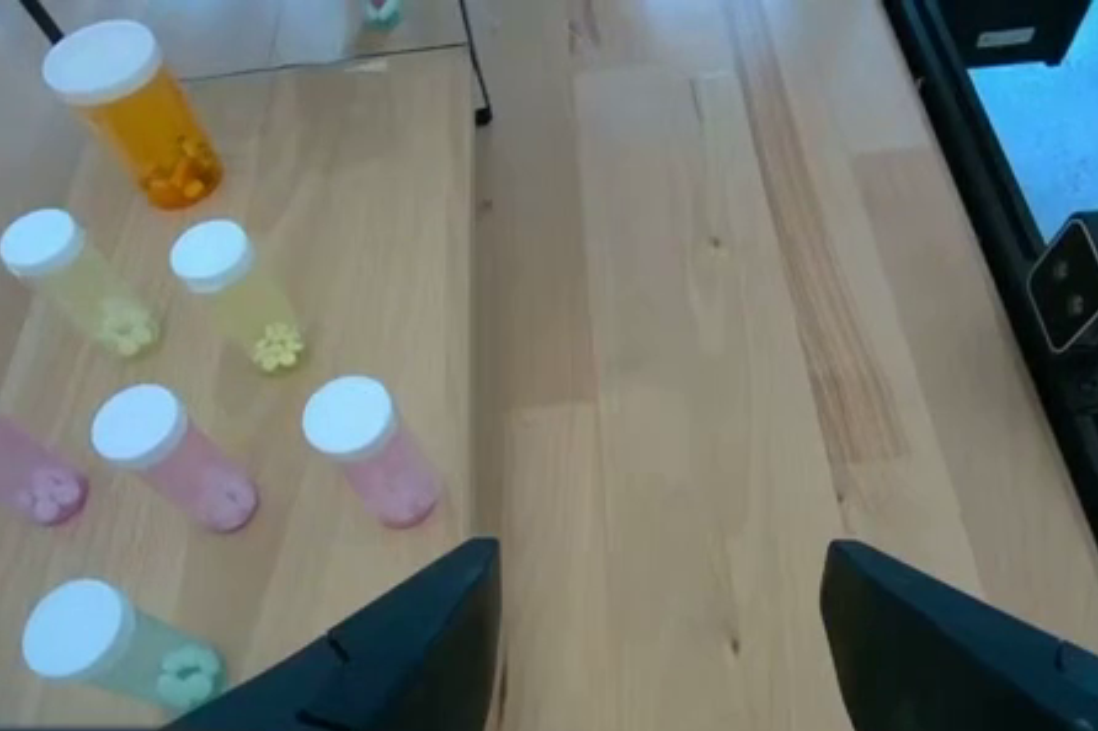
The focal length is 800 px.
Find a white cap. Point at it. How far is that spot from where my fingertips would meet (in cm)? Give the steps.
Where the fingertips would meet: at (662, 589), depth ~ 11.0 cm
White cap: at (102, 62), depth ~ 32.2 cm
Ahead = object depth - fingertip depth = 32.2 - 11.0 = 21.2 cm
Right of the fingertips ~ -20.9 cm
Down from the fingertips ~ -17.7 cm
Straight-line distance = sqrt(ahead**2 + right**2 + down**2) = sqrt(21.2**2 + (-20.9)**2 + (-17.7)**2) = 34.6 cm
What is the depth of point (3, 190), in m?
0.454
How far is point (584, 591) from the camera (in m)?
0.313
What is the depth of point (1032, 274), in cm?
34.7
